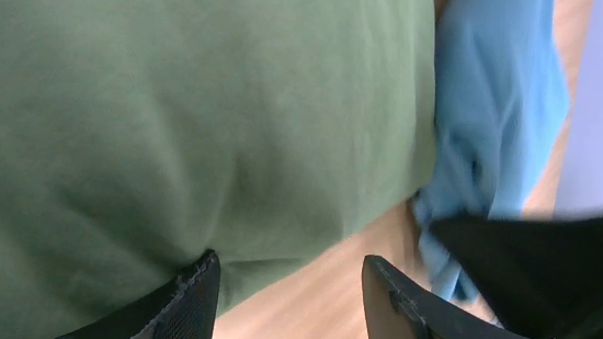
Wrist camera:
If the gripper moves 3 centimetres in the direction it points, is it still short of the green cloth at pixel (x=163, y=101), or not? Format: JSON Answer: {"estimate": false}
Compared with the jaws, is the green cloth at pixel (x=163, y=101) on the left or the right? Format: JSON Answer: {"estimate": "left"}
